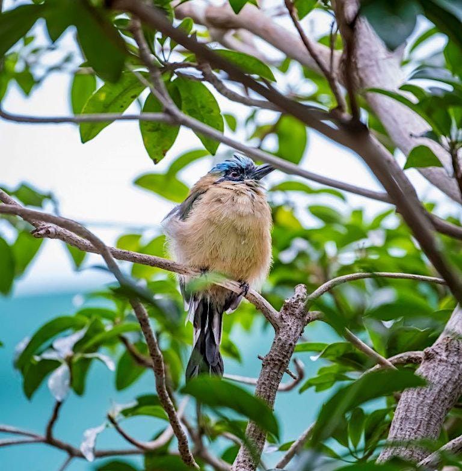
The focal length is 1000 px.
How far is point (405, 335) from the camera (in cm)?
101.6
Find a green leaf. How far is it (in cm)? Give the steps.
Position in the image: (360, 397)
Edges: (313, 429), (408, 370)
Size in the image = sqrt((408 - 313)^2 + (429 - 370)^2) = 112 px
Real size ≈ 8.1 cm
Depth = focal length * real size / size in the image = 1000 * 8.1 / 112 = 72.3 cm
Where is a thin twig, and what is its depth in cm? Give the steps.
Position in the image: (367, 275)
Edges: (308, 295), (442, 278)
Size in the image = sqrt((442 - 308)^2 + (295 - 278)^2) = 135 px
Real size ≈ 11.9 cm
Depth = focal length * real size / size in the image = 1000 * 11.9 / 135 = 88.1 cm
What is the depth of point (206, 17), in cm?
126.3
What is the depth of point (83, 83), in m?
1.282
